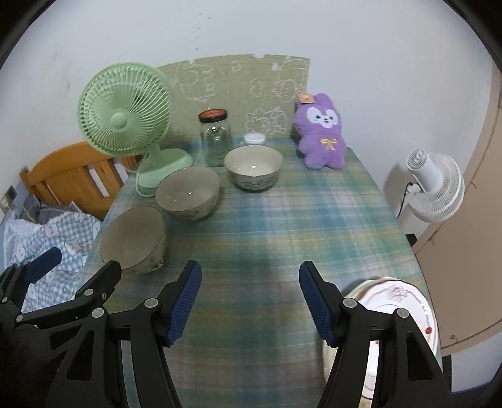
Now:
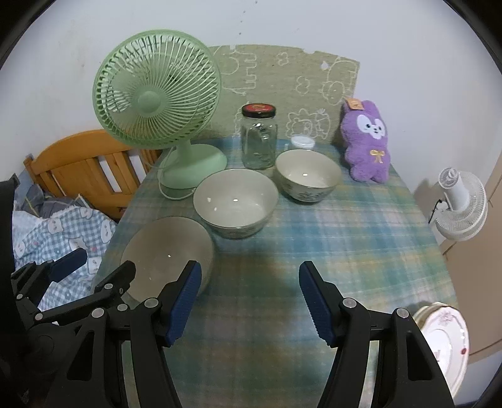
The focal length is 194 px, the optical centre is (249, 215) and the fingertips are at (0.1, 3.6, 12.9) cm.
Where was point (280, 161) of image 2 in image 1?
[227, 157]
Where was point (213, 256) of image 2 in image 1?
[165, 238]
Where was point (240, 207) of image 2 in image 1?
[194, 198]
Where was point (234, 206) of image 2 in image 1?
[189, 197]
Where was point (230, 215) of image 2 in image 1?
[186, 205]
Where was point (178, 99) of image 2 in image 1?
[141, 116]
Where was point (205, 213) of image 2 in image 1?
[167, 205]
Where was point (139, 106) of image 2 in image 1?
[112, 124]
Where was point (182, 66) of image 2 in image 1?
[141, 89]
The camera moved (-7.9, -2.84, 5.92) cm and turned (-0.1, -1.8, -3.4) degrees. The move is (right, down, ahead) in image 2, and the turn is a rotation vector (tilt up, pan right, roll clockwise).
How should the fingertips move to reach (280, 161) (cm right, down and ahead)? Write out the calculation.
Match in image 1: (227, 157)
Lens distortion: small
With the camera's turn undone = (227, 157) rotated by (0.1, 1.8, 3.4) degrees = (237, 156)
Shift in x = 237 - 280 = -43 px
Pixels from centre = 237 - 249 = -12 px
Depth = (focal length × move right - pixels from centre × move ahead) / shift = (194 × (-7.9) - (-12) × 5.92) / (-43) = (-1532.6 - (-71.04)) / (-43) = -1461.56 / (-43) = 34.0 cm
Right of the camera ≈ 5.5 cm
Down from the camera ≈ -9.8 cm
From the fingertips = (right, down, depth) - fingertips = (5.5, -9.8, 34.0) - (0.1, 3.6, 12.9) = (5.4, -13.4, 21.1) cm
Between the fingers? no
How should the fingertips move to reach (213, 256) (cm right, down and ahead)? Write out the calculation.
Match in image 1: (165, 238)
Lens distortion: too large to triangulate
Estimated depth ≈ 20.6 cm
Right of the camera ≈ -4.0 cm
Down from the camera ≈ 4.5 cm
From the fingertips = (right, down, depth) - fingertips = (-4.0, 4.5, 20.6) - (0.1, 3.6, 12.9) = (-4.1, 0.9, 7.7) cm
Between the fingers? no
